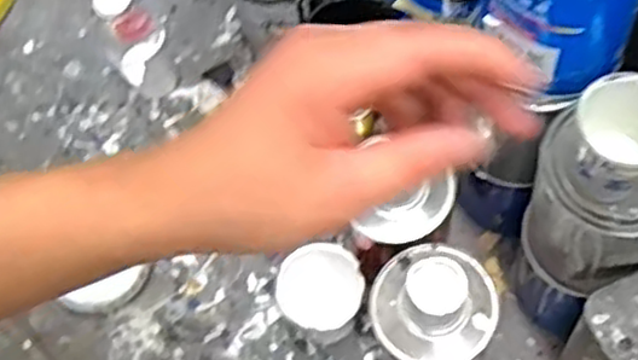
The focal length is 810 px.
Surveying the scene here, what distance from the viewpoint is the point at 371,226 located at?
0.665 meters

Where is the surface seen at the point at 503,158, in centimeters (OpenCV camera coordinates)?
(15.5, -1.8, 67.4)

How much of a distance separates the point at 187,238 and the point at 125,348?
518 millimetres

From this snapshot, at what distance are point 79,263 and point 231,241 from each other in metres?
0.065

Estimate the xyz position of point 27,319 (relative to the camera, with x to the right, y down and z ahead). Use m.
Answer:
(-0.281, 0.135, 0.821)

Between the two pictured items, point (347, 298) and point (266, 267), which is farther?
point (266, 267)

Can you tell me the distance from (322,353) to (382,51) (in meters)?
0.519

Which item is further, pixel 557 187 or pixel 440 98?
pixel 557 187

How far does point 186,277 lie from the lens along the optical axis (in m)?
0.819

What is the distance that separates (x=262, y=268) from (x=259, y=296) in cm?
2.8

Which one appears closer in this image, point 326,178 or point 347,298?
point 326,178

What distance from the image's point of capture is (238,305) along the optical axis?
80.1 cm

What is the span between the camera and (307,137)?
0.290m

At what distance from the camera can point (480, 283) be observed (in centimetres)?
63.1

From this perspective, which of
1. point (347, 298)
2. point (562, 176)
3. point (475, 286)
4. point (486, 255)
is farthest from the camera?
point (486, 255)

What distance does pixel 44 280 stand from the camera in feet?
1.101

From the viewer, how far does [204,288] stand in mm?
812

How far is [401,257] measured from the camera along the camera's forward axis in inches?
25.33

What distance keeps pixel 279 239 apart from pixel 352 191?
0.033 m

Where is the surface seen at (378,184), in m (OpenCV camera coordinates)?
(0.022, 0.002, 0.302)

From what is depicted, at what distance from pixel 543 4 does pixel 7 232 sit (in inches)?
12.64

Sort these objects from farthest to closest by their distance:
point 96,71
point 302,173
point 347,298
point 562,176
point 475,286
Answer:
1. point 96,71
2. point 347,298
3. point 475,286
4. point 562,176
5. point 302,173

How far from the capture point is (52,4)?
1006 millimetres
